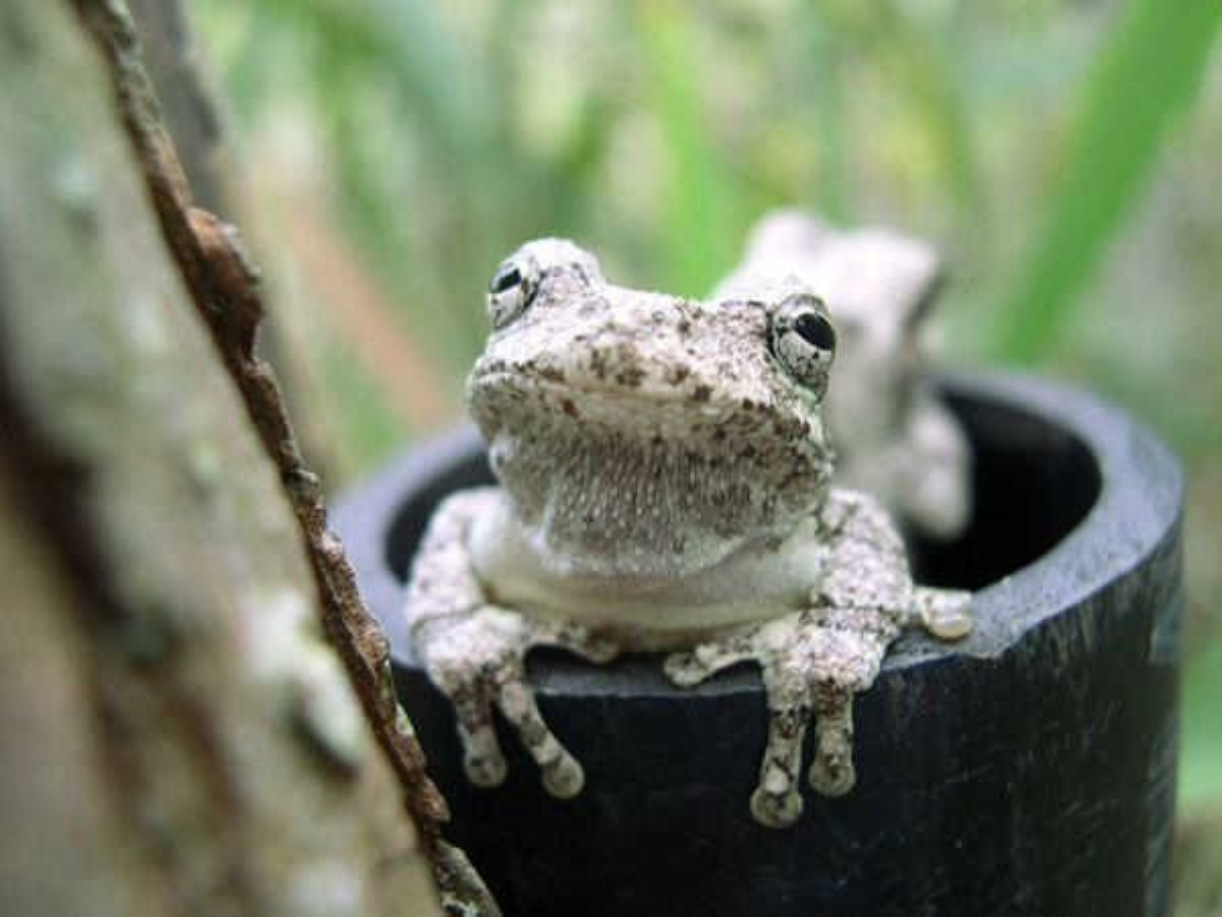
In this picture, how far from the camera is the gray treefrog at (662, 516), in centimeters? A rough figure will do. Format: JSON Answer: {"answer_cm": 9}
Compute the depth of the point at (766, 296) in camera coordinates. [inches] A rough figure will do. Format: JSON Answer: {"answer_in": 4}
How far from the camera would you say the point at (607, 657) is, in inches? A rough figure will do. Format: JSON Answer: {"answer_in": 4}
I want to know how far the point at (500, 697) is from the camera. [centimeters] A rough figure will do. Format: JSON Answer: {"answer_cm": 9}
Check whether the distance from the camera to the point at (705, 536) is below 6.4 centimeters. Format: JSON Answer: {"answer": false}
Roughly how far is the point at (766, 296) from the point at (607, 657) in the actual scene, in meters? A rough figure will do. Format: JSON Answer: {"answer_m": 0.02}
